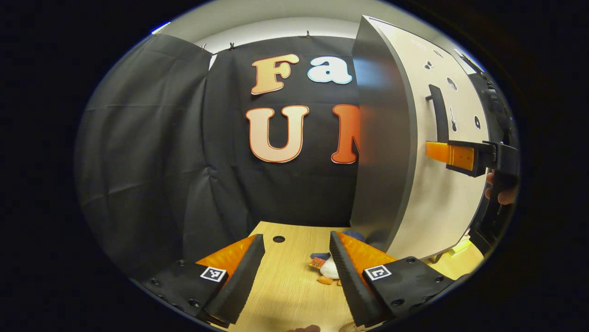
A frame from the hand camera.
Seen from the camera, the spot at 300,244 lies at a depth of 23 inches.
Depth-wise, of the spot at 350,156 and the spot at 393,103, the nearer is the spot at 393,103.
The spot at 414,182 lies at roughly 8 inches from the camera.
The depth of the spot at 325,82 is 26 inches.
The camera is separated from the spot at 252,129 by 29 inches.
